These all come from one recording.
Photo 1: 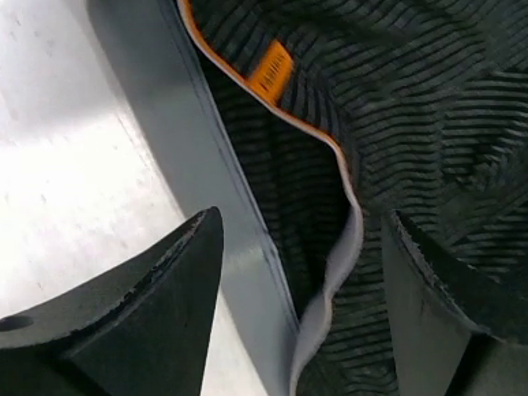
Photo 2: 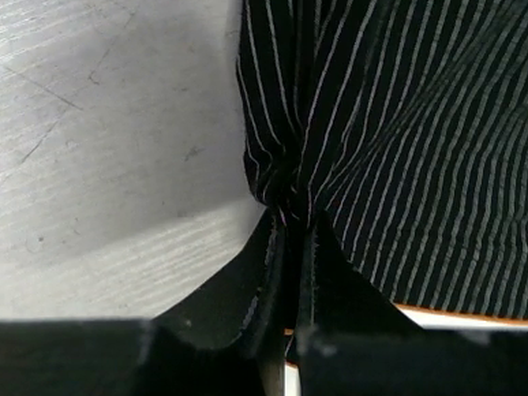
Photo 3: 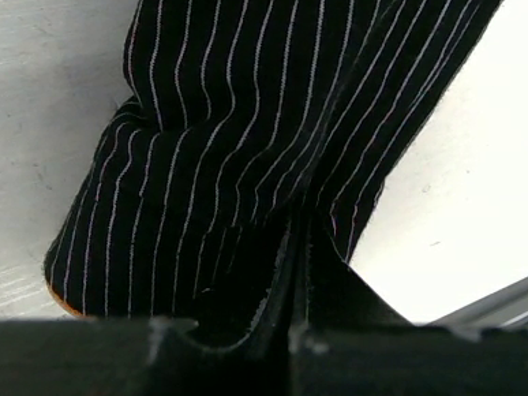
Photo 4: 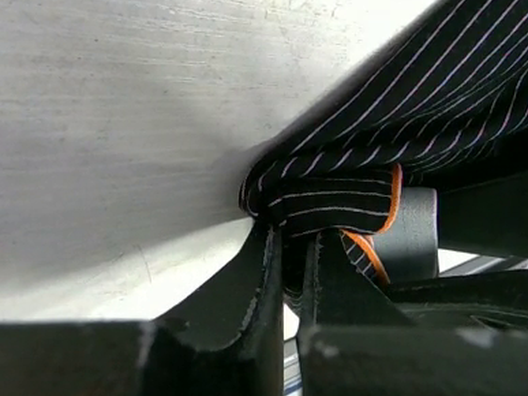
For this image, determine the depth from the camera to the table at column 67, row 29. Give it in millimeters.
Relative to the camera, the table at column 67, row 29 sits at a depth of 81 millimeters.

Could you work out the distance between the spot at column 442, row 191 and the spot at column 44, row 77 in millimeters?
Taking depth into account, the spot at column 442, row 191 and the spot at column 44, row 77 are 125 millimeters apart.

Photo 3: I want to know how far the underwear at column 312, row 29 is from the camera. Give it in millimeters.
The underwear at column 312, row 29 is at a depth of 116 millimeters.

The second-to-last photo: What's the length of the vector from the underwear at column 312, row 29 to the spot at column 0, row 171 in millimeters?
The underwear at column 312, row 29 and the spot at column 0, row 171 are 76 millimeters apart.

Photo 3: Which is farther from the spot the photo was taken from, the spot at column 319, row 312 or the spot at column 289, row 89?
Ranking the spot at column 319, row 312 and the spot at column 289, row 89 by depth, the farther comes out as the spot at column 289, row 89.

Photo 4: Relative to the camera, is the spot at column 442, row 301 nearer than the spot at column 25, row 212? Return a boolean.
False

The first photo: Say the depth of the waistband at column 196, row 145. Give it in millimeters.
The depth of the waistband at column 196, row 145 is 220 millimeters.

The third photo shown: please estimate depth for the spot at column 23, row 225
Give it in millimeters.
The spot at column 23, row 225 has a depth from the camera of 136 millimeters.

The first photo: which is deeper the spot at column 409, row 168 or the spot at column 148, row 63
As for the spot at column 409, row 168 and the spot at column 148, row 63, the farther away is the spot at column 409, row 168.

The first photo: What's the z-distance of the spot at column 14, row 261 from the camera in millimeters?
The spot at column 14, row 261 lies at roughly 213 millimeters from the camera.

